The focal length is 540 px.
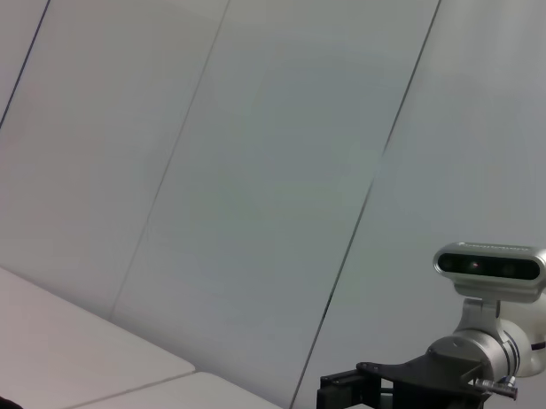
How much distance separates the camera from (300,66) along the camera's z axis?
0.949m

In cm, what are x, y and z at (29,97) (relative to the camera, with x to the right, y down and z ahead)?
(-48.7, -21.4, 108.9)

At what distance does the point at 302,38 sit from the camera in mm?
955

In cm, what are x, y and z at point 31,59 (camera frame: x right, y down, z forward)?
(-48.5, -29.1, 109.4)

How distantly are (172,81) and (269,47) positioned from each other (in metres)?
0.194

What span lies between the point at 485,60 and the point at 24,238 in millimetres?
892

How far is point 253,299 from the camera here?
923mm

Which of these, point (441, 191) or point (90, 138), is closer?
point (441, 191)

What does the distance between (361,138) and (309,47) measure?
190 millimetres

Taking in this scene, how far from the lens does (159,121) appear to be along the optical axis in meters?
1.011

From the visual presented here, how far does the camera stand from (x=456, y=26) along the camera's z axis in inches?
34.90

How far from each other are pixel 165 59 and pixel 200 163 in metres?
0.215

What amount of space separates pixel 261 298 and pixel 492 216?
392 millimetres

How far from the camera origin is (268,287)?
91.8 cm

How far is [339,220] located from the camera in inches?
35.30

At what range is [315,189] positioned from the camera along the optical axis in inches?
36.01

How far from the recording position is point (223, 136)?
0.973m

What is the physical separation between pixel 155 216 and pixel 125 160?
12.6 cm

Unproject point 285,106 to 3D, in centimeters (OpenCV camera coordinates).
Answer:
(2.2, -17.2, 94.8)
